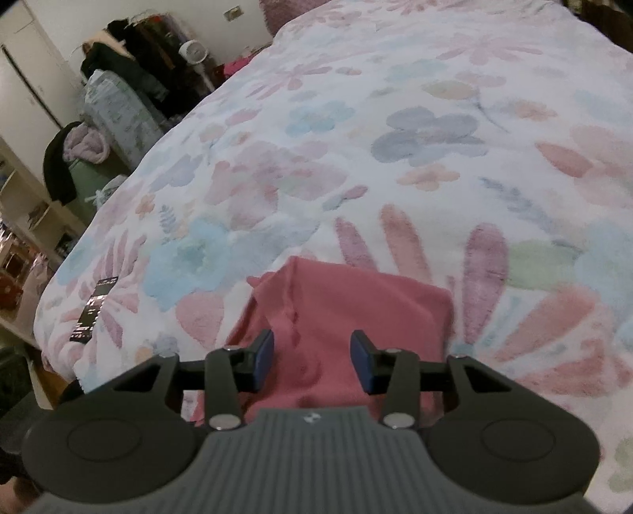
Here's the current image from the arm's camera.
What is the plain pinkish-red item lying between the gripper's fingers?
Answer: It is a folded piece of pinkish-red cloth.
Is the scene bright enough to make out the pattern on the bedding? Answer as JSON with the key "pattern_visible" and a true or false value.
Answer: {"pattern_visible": true}
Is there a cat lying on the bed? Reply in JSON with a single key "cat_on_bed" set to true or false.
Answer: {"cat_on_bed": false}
is the point at <63, 234> more distant from the lens than the bedspread at <395, 138>
Write 1 for yes and 0 for no.
Answer: 1
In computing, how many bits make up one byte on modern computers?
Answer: Eight bits
Which object, the point at <373, 134> or the garment at <348, 308>, has more distance to the camera?
Answer: The point at <373, 134>.
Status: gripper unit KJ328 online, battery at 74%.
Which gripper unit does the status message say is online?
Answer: KJ328
